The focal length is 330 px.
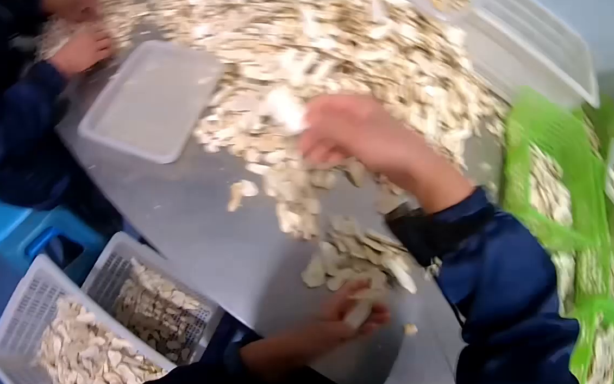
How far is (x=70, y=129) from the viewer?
1.631 feet

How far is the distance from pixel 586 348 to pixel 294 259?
0.540 meters

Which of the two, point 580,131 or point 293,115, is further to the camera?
point 580,131

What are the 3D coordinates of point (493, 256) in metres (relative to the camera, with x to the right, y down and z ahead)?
(0.163, 0.062, 0.258)

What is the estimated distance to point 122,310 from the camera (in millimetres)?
934

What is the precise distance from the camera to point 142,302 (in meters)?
0.964

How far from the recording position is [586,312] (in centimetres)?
42.7

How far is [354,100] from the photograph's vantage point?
29.2cm

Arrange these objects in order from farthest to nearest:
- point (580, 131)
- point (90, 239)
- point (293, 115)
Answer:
1. point (90, 239)
2. point (580, 131)
3. point (293, 115)

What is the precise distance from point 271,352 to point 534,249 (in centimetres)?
29.5

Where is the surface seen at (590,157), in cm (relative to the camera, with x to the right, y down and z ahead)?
(63.4, -5.1, 54.1)

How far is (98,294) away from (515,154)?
3.959 feet

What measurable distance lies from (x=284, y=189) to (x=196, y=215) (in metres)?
0.146

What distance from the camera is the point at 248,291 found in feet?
1.497

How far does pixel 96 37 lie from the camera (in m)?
0.565

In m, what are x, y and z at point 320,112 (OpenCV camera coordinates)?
(0.013, -0.073, 0.302)

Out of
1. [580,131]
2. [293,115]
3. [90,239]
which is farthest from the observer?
[90,239]

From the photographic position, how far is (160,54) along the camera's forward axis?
0.599 meters

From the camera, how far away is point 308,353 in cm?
36.2

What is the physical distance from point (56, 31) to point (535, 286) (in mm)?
1011

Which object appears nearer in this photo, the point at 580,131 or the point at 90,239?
the point at 580,131

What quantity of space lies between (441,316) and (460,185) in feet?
0.981
